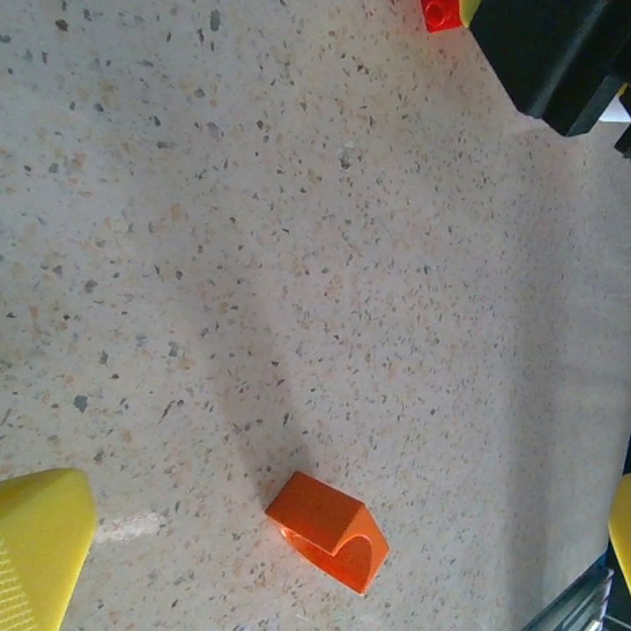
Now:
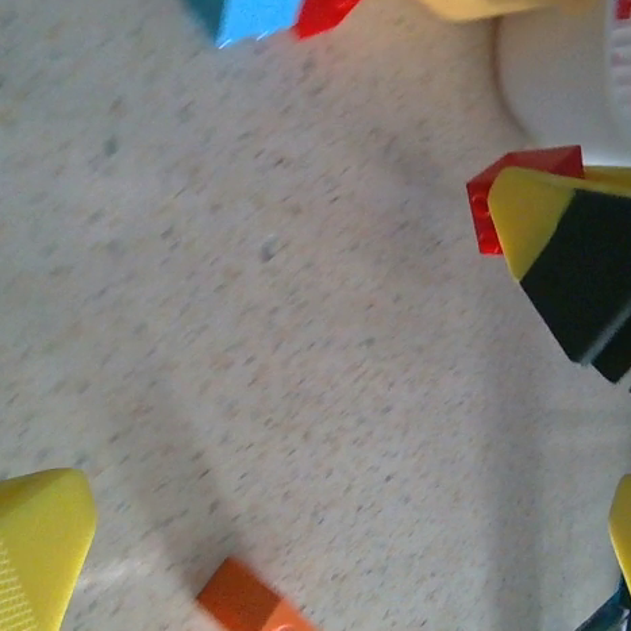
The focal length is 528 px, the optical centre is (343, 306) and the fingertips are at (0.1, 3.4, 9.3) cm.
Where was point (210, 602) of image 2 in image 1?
[280, 515]
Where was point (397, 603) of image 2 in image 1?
[433, 538]
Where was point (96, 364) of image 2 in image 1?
[193, 251]
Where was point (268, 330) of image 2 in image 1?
[342, 242]
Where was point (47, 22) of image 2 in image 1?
out of view
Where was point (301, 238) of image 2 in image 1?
[375, 151]
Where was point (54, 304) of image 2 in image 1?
[160, 180]
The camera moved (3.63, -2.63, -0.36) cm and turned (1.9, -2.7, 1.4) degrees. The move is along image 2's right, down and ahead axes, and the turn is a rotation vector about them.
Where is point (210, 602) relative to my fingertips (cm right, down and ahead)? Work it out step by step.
In image 1: (280, 515)
Lens distortion: small
Without the rotation = (280, 515) rotated by (-1.9, 2.7, -1.4) degrees = (310, 536)
Parallax in x = 310 - 210 = 100 px
Pixels from centre = 310 - 343 = -33 px
Depth = (focal length * move right - pixels from centre * move ahead) / parallax = (528 * 3.63 - (-33) * (-0.36)) / 100 = (1916.64 - 11.88) / 100 = 1904.76 / 100 = 19.0 cm
Right of the camera: about -4.8 cm
Down from the camera: about 10.8 cm
From the fingertips = (right, down, depth) - fingertips = (-4.8, 10.8, 19.0) - (0.1, 3.4, 9.3) = (-4.9, 7.4, 9.7) cm
Between the fingers? no
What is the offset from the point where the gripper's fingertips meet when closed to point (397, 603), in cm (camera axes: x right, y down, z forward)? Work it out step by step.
In image 1: (433, 538)
Lens distortion: small
Without the rotation = (433, 538) rotated by (-1.9, 2.7, -1.4) degrees = (466, 559)
Parallax in x = 466 - 397 = 69 px
Pixels from centre = 466 - 343 = 123 px
Depth = (focal length * move right - pixels from centre * move ahead) / parallax = (528 * 3.63 - 123 * (-0.36)) / 69 = (1916.64 - (-44.28)) / 69 = 1960.92 / 69 = 28.4 cm
Right of the camera: about 3.0 cm
Down from the camera: about 16.2 cm
From the fingertips = (right, down, depth) - fingertips = (3.0, 16.2, 28.4) - (0.1, 3.4, 9.3) = (2.9, 12.8, 19.1) cm
Between the fingers? no
